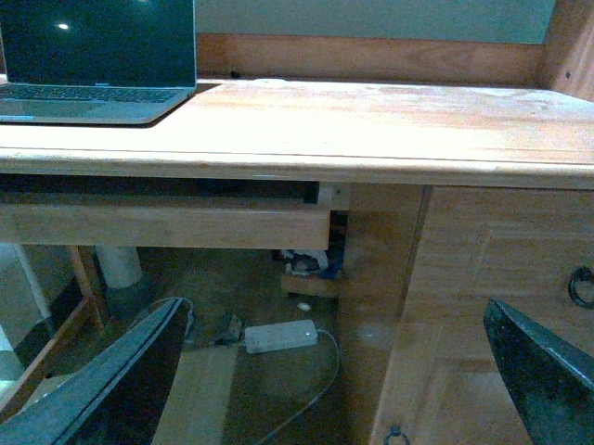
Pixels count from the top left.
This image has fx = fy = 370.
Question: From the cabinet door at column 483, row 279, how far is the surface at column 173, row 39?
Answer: 548 millimeters

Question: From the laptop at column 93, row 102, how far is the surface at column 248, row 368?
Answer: 773 millimeters

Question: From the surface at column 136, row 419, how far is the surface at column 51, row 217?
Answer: 350 millimeters

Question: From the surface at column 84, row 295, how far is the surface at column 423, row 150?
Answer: 986 millimeters

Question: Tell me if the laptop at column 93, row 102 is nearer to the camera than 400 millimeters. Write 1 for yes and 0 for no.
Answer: 0

